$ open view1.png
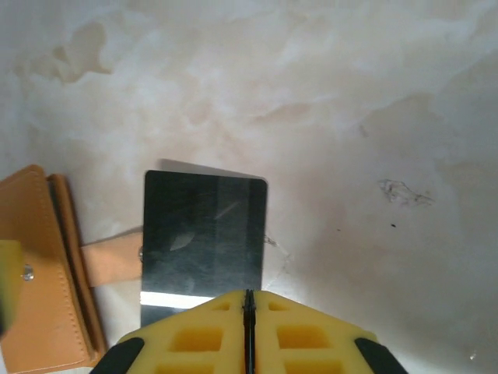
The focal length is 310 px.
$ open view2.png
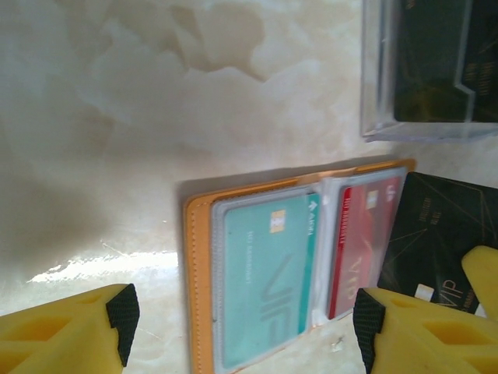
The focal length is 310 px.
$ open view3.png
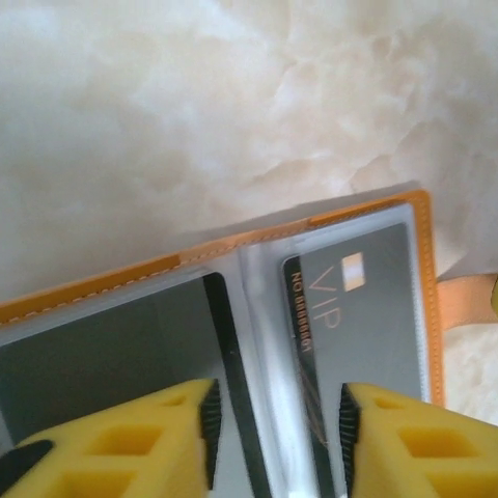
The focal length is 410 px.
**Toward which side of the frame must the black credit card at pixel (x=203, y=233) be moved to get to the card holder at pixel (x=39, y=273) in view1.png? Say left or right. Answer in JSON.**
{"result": "left"}

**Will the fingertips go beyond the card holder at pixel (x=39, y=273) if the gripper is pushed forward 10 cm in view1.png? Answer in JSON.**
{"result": true}

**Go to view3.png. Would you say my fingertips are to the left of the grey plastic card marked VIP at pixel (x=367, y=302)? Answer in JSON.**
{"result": true}

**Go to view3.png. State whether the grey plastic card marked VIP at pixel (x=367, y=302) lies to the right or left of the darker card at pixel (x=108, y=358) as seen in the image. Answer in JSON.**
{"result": "right"}

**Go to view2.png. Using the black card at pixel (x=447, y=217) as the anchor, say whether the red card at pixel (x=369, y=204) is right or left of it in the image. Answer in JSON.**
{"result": "left"}

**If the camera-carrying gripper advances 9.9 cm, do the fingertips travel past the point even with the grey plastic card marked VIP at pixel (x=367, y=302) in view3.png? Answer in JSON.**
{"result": true}

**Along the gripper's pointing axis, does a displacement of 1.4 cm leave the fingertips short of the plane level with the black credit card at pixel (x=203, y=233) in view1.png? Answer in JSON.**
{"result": true}

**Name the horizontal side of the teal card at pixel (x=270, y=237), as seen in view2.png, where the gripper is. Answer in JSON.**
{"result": "left"}

